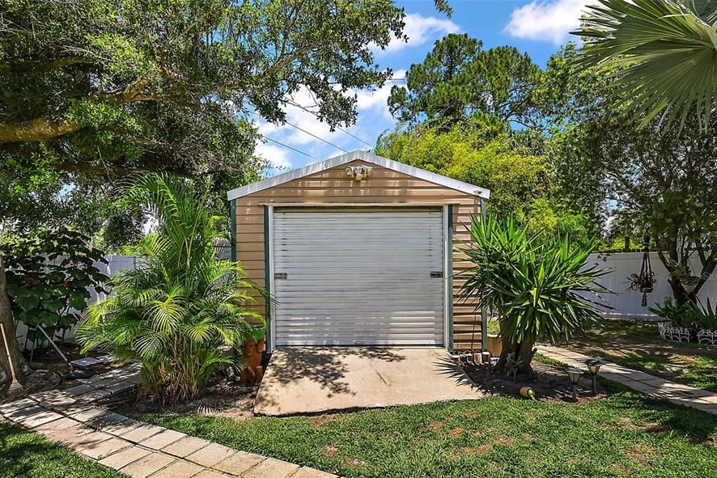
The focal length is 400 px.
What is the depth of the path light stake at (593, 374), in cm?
412.1
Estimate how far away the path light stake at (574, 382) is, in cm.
404.7
